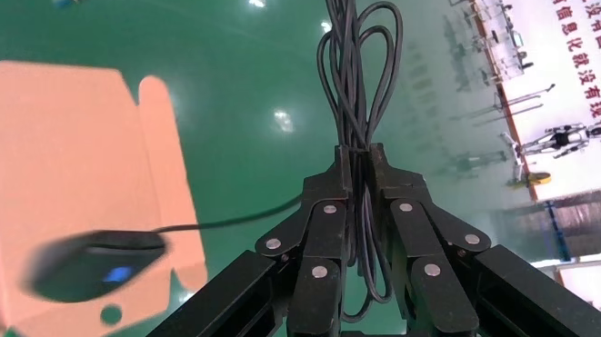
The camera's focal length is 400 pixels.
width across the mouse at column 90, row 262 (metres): 0.07
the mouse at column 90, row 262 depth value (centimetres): 44
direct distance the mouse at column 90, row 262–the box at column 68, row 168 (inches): 4
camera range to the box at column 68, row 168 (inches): 17
